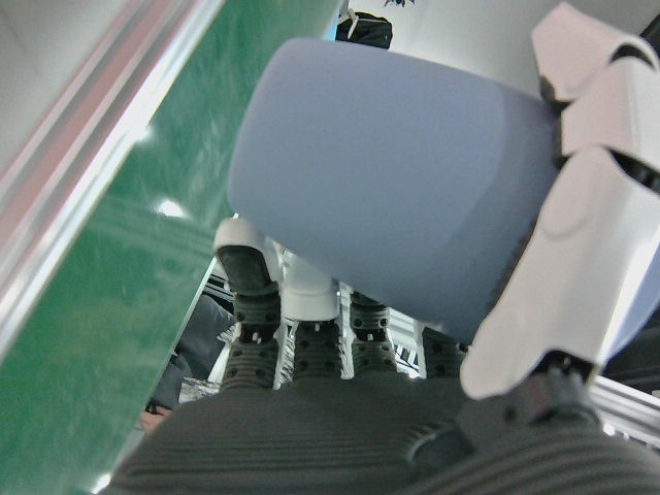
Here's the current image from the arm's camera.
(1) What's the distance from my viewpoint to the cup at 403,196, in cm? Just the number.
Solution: 10.9
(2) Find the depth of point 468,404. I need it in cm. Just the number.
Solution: 8.3
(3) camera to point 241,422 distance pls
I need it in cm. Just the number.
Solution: 9.5
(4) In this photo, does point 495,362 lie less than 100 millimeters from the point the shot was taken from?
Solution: yes
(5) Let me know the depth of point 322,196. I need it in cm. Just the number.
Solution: 11.6
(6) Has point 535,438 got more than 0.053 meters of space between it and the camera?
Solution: yes
